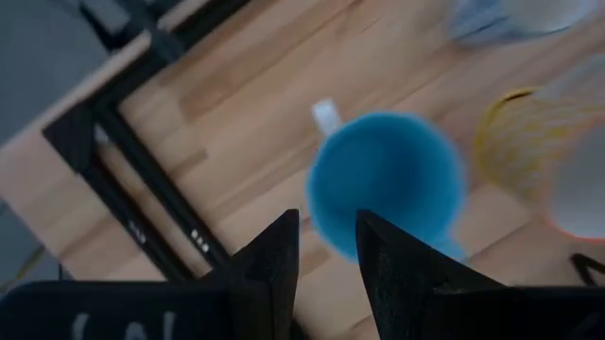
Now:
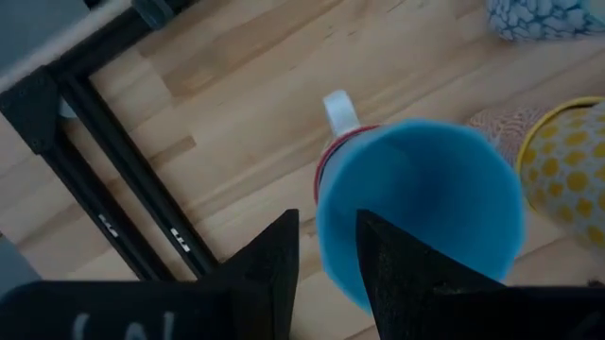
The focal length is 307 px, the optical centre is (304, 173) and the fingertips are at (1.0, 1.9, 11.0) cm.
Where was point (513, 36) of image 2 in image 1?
[470, 44]
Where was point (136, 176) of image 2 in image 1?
[159, 187]
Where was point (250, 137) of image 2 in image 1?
[255, 146]
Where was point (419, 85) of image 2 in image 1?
[395, 91]
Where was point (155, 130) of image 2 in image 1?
[173, 147]
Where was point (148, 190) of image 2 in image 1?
[170, 199]
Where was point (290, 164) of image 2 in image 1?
[290, 168]
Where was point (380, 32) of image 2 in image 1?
[358, 49]
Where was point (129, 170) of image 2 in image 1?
[153, 182]
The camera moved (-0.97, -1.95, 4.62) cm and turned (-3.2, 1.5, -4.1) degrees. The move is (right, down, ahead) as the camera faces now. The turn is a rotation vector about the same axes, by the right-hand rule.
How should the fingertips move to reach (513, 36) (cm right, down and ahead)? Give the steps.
In image 1: (470, 44)
Lens distortion: small
Corrected for the turn = (470, 44) rotated by (3.2, -1.5, 4.1) degrees = (473, 38)
Parallax in x = 473 - 513 = -40 px
Pixels from centre = 473 - 304 = 169 px
Depth = (focal length * move right - pixels from centre * move ahead) / parallax = (307 * (-0.97) - 169 * 4.62) / (-40) = (-297.79 - 780.78) / (-40) = -1078.57 / (-40) = 27.0 cm
Right of the camera: about 18.6 cm
Down from the camera: about -12.3 cm
Offset = (right, down, depth) - fingertips = (18.6, -12.3, 27.0) - (1.0, 1.9, 11.0) = (17.6, -14.2, 16.0) cm
Between the fingers? no
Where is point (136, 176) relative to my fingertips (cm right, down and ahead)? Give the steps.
In image 1: (159, 187)
Lens distortion: small
Corrected for the turn = (159, 187) rotated by (3.2, -1.5, 4.1) degrees = (149, 159)
Parallax in y = 159 - 176 = -17 px
Pixels from centre = 159 - 173 = -14 px
Depth = (focal length * move down - pixels from centre * move ahead) / parallax = (307 * (-1.95) - (-14) * 4.62) / (-17) = (-598.65 - (-64.68)) / (-17) = -533.97 / (-17) = 31.4 cm
Right of the camera: about -17.3 cm
Down from the camera: about 0.2 cm
Offset = (right, down, depth) - fingertips = (-17.3, 0.2, 31.4) - (1.0, 1.9, 11.0) = (-18.3, -1.7, 20.4) cm
Between the fingers? no
